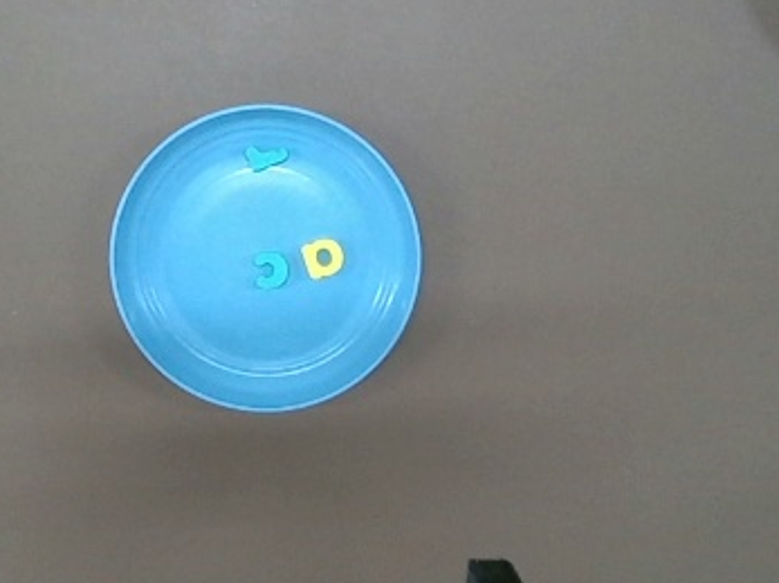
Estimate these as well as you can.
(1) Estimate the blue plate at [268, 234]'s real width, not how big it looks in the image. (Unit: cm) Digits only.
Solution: 19.7
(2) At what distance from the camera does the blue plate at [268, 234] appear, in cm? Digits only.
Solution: 56.8
